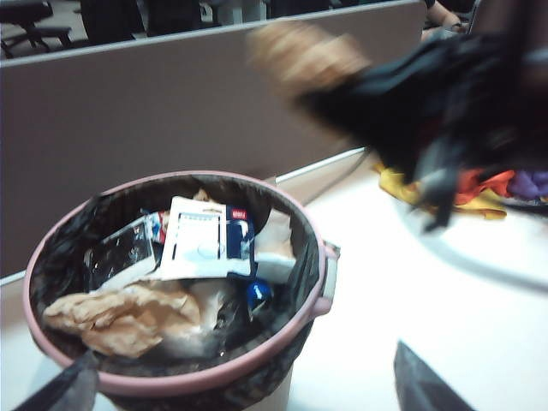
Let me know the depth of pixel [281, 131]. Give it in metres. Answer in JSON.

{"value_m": 0.799}

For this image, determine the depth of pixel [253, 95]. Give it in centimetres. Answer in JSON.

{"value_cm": 71.2}

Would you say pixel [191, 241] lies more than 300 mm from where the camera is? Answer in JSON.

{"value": true}

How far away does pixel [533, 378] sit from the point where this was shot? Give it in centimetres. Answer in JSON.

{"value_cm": 52.0}

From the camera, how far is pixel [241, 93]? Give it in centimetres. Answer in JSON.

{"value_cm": 69.6}

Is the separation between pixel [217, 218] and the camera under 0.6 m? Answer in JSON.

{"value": true}

